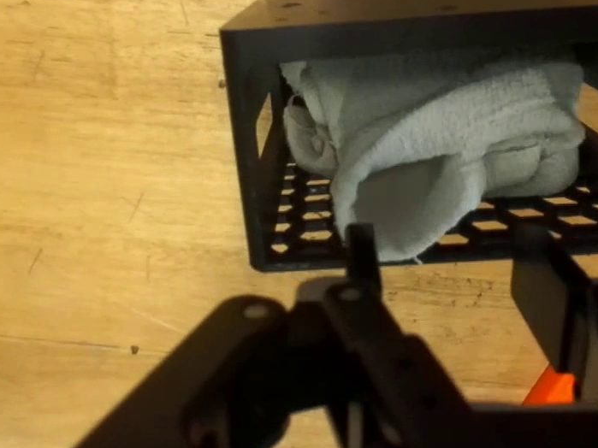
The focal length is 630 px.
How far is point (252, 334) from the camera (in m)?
0.11
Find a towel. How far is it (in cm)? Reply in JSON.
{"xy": [452, 125], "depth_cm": 20.5}
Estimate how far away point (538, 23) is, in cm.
17.4
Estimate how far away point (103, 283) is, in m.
0.36
